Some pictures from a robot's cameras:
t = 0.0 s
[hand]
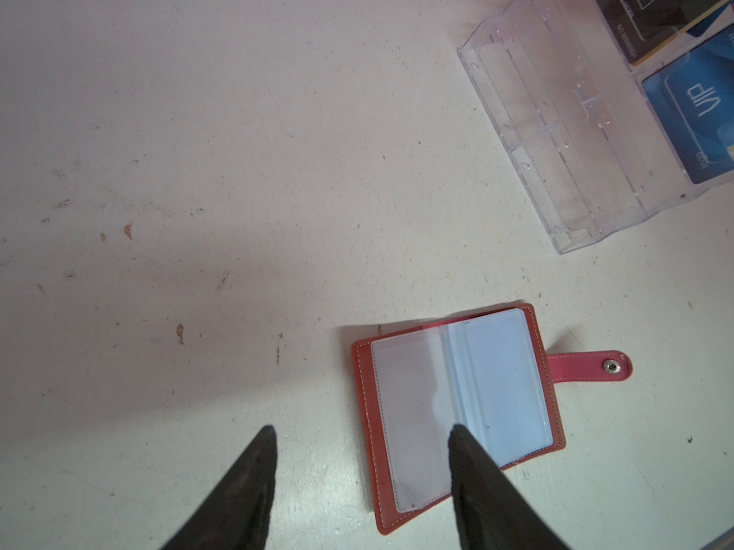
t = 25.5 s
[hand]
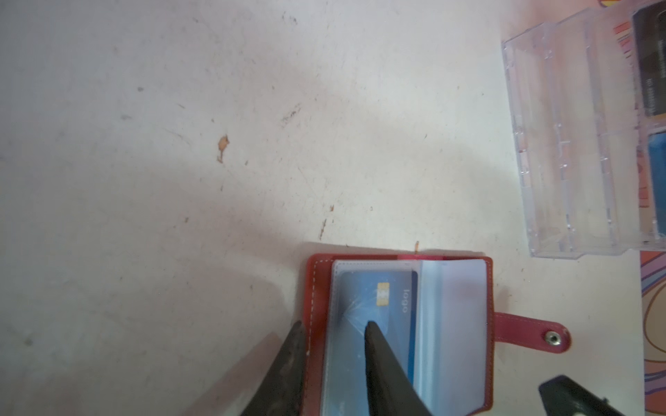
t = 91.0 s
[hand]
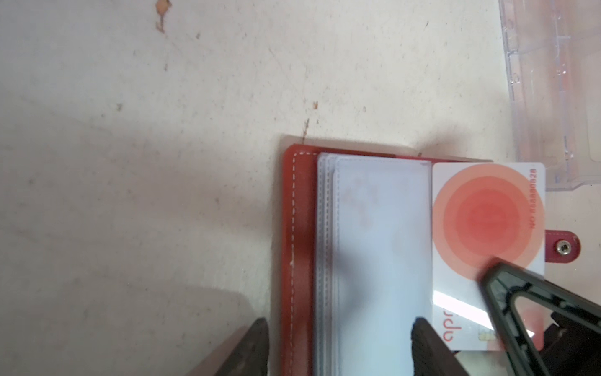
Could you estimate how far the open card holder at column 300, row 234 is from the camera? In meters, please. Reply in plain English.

That's 0.107 m.

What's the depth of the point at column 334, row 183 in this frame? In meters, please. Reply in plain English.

0.104 m.

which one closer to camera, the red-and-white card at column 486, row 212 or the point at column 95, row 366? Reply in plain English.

Looks like the point at column 95, row 366.

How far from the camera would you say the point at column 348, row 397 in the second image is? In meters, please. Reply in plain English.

Approximately 0.109 m.

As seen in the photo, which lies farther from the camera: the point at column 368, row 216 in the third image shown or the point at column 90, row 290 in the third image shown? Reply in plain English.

The point at column 368, row 216 in the third image shown is further.

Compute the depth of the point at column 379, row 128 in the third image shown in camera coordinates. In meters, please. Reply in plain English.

The camera is 0.128 m from the point at column 379, row 128 in the third image shown.

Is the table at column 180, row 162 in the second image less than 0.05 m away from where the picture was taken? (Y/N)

N.

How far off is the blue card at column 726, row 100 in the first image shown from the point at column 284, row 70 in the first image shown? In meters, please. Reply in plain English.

roughly 0.320 m

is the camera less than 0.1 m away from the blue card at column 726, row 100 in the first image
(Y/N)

N.

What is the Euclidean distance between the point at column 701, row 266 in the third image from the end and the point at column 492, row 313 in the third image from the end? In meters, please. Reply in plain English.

Best guess: 0.282 m.

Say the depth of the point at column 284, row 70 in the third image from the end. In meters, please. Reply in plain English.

I'd say 0.226 m.

